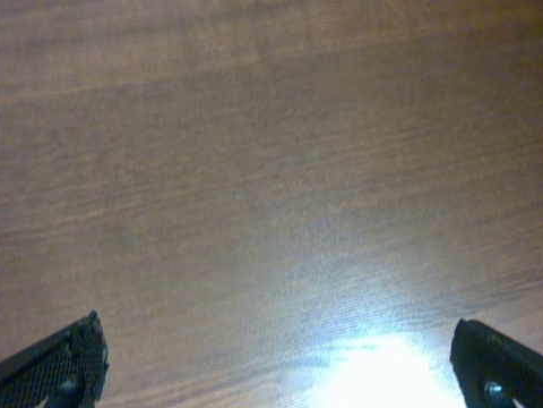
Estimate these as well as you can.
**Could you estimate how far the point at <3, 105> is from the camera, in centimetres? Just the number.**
27.7

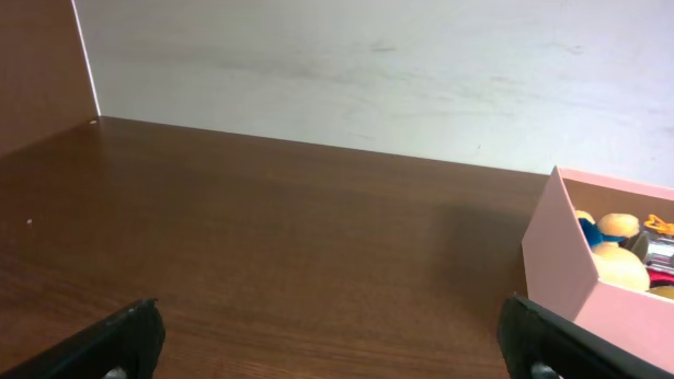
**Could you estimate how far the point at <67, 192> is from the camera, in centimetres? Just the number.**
44.4

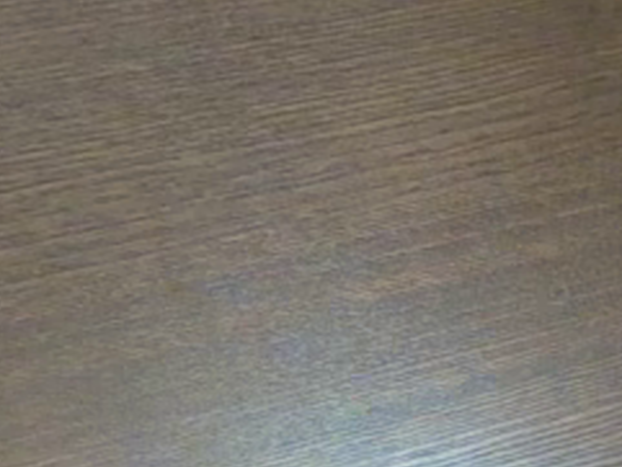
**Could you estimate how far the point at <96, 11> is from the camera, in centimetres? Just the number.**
30.9

